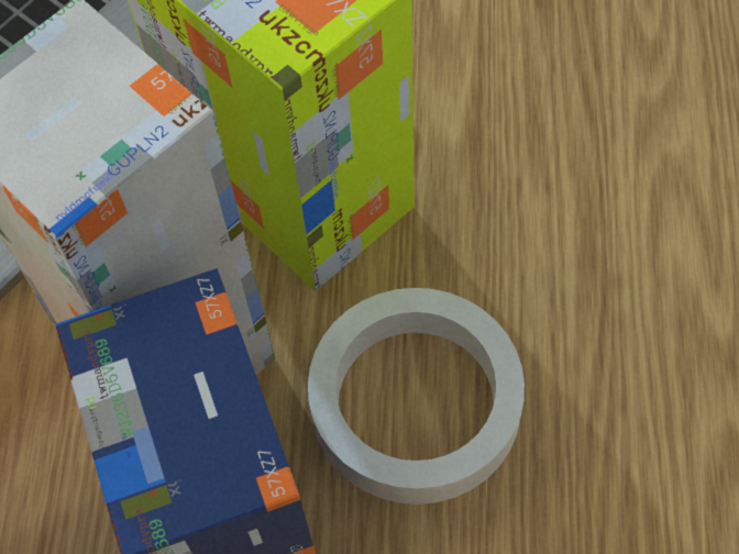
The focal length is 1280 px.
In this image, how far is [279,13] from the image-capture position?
519 millimetres

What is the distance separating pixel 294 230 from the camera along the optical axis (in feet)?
2.019

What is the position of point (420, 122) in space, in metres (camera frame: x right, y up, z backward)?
(0.028, 0.085, -0.705)

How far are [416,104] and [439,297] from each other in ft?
0.438

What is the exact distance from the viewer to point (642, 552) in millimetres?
592

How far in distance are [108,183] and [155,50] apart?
0.562 ft

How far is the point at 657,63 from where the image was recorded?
0.717 meters

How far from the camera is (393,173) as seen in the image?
631 millimetres

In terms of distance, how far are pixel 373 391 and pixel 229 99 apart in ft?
0.545

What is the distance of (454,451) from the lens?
618 millimetres

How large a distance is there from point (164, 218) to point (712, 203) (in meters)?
0.325

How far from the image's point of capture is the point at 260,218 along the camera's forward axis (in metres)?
0.646

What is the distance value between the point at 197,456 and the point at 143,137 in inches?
4.43

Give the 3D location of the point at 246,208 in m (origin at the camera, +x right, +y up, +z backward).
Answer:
(-0.063, 0.035, -0.653)

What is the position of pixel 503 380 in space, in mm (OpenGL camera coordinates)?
(63, -49, -607)

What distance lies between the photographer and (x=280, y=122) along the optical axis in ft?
1.733

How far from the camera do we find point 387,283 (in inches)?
26.00
